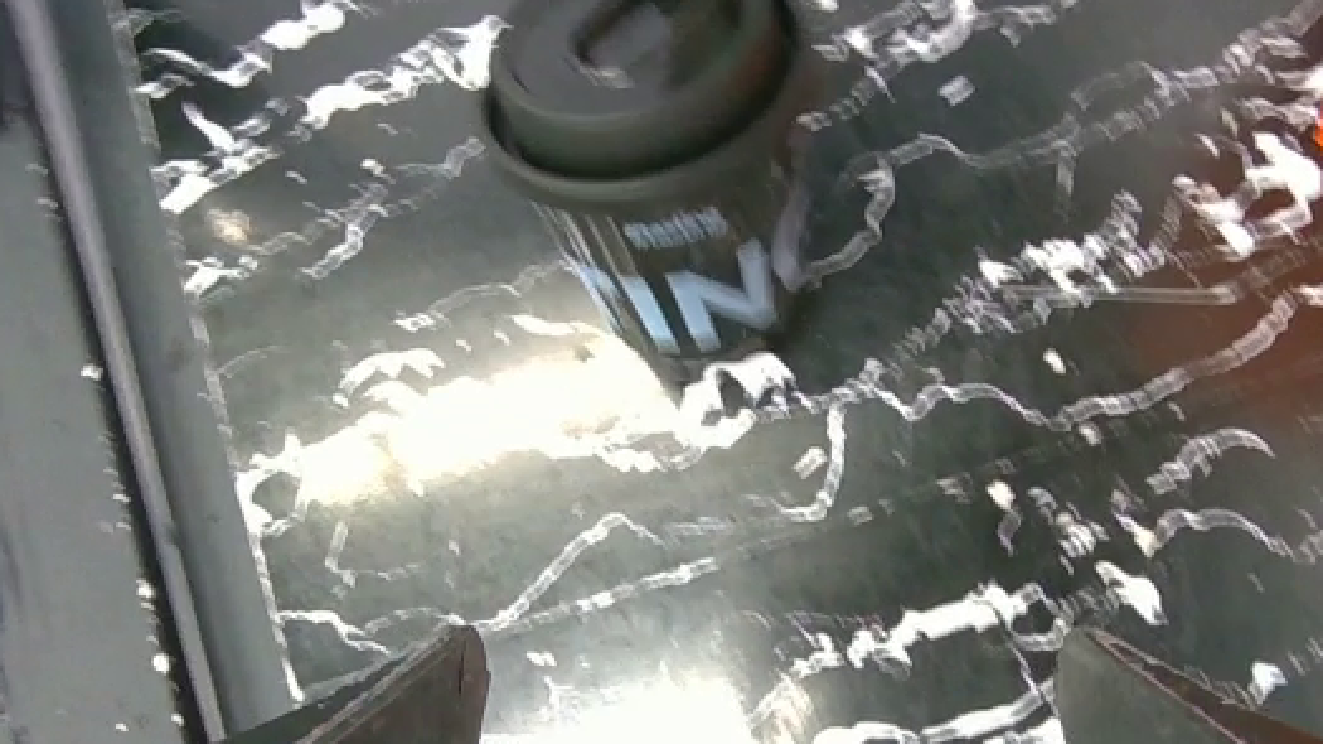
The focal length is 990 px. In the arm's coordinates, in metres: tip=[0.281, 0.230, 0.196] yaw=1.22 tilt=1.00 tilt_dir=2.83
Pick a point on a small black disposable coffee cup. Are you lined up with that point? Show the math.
Small black disposable coffee cup: pixel (638, 112)
Going straight down, the gripper lands at: (816, 647)
Error right in the picture ≈ -0.034 m
Error up in the picture ≈ 0.123 m
Picture right, in the arm's axes = (cos(yaw), sin(yaw)) = (cos(1.22), sin(1.22)) = (0.344, 0.939)
Picture up, in the arm's axes = (-sin(yaw), cos(yaw)) = (-0.939, 0.344)
Move = error right × picture right + error up × picture up = -0.034 × (0.344, 0.939) + 0.123 × (-0.939, 0.344) = (-0.127, 0.010) m
New position = tip + move = (0.281, 0.230) + (-0.127, 0.010) = (0.154, 0.240) m
Length of the move = √((-0.127)² + 0.010²) = 0.127 m
Lined up (within 0.02 m)? 0.127 ≥ 0.02, so no
